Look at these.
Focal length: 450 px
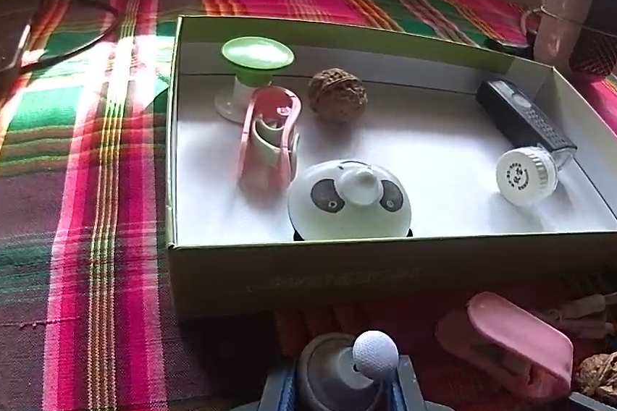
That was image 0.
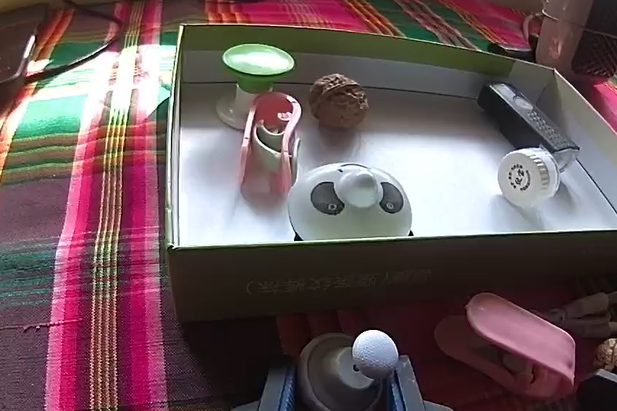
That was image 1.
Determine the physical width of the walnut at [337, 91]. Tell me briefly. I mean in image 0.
roughly 3 cm
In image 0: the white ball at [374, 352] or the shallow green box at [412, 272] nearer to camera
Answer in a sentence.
The nearer one is the white ball.
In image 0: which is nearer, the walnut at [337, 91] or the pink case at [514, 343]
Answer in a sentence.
The pink case is nearer the lens.
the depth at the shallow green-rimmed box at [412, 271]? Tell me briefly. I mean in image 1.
Looks like 14 cm.
